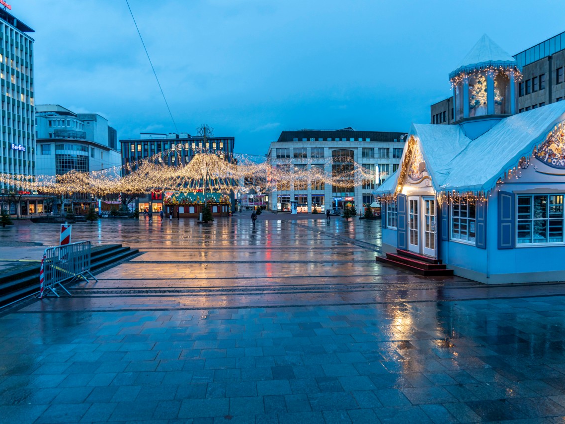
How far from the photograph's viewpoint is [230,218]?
54905 millimetres

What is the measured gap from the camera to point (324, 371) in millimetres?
5183

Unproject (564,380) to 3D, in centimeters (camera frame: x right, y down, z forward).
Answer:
(376, 224, 485)

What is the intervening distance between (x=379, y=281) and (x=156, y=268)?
809cm

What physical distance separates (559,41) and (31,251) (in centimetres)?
5611

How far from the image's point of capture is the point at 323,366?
209 inches

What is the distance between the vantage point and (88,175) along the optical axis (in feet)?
216

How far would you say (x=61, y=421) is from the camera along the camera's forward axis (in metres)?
4.08

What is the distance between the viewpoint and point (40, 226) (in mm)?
38700

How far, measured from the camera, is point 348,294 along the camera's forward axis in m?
9.69

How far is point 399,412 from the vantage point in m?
4.15

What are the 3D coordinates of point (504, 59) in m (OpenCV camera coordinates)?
(8.38, -5.75, 13.77)

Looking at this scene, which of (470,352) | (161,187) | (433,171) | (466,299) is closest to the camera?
(470,352)

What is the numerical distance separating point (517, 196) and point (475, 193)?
4.26ft

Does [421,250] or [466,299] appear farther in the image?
[421,250]

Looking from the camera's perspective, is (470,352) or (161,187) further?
(161,187)

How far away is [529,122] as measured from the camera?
1117 centimetres

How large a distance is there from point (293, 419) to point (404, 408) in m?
1.29

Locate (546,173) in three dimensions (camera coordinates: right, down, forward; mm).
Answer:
(7682, -1111, 10571)

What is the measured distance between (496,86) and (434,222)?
5701 millimetres

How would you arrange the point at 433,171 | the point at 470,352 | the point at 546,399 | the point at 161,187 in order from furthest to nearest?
the point at 161,187, the point at 433,171, the point at 470,352, the point at 546,399

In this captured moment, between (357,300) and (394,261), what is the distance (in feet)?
19.3

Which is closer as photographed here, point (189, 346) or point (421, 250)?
point (189, 346)
